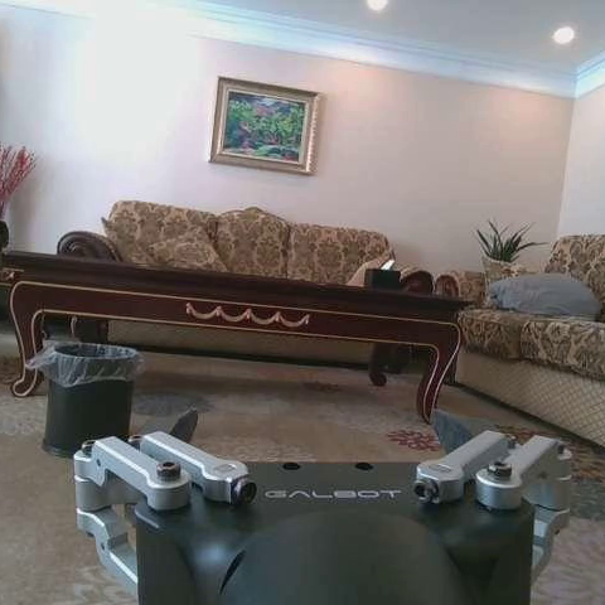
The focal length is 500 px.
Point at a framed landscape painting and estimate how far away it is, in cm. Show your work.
Pixel: (265, 125)
Opposite edges: (215, 119), (315, 132)
Span in the image = √((315 - 215)² + (132 - 119)²) = 101 px
Real span ≈ 77.4 cm
Depth = focal length · real span / span in the image = 500 · 77.4 / 101 = 383.2 cm
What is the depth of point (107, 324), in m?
2.709
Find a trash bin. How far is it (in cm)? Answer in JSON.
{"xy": [91, 377], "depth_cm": 121.8}
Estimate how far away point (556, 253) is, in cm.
287.3
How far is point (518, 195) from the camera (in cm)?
411.2
